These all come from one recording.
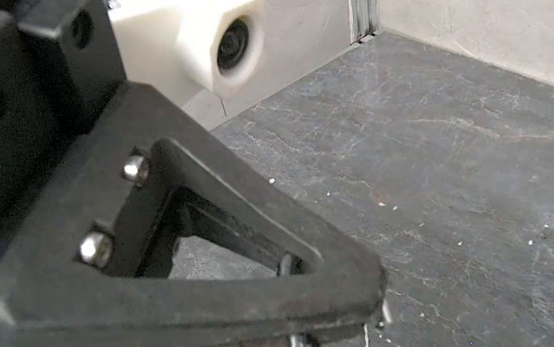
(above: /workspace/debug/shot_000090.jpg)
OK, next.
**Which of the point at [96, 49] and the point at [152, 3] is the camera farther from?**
the point at [152, 3]

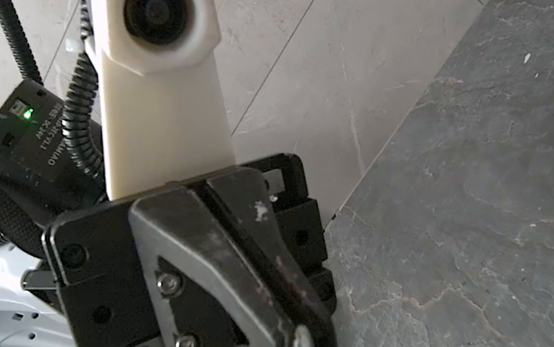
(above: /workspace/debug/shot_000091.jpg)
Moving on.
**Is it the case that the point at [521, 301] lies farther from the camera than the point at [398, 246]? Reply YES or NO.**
NO

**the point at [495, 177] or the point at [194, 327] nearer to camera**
the point at [194, 327]

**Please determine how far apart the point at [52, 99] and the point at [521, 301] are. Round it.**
34 centimeters

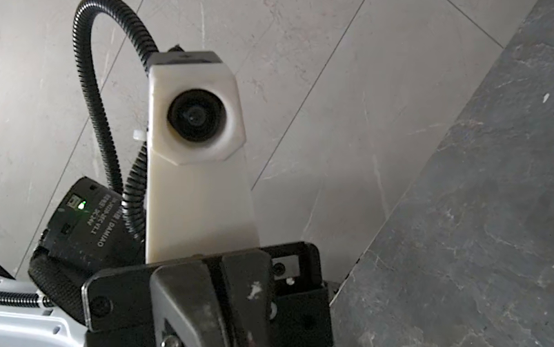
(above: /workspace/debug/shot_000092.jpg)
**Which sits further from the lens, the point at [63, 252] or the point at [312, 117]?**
the point at [312, 117]

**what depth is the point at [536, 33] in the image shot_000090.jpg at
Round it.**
56 centimeters

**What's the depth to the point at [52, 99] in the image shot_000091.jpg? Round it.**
24 centimeters

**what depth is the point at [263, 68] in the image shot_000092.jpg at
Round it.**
68 centimeters

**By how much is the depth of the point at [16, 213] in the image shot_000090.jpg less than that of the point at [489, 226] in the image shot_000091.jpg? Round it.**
30 centimeters

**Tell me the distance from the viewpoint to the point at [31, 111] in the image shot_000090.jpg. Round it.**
11 centimeters

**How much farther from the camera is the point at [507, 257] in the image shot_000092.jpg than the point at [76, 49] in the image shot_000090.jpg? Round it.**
29 centimeters

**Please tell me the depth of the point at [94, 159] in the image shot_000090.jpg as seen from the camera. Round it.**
11 centimeters

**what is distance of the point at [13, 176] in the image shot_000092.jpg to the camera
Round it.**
72 centimeters

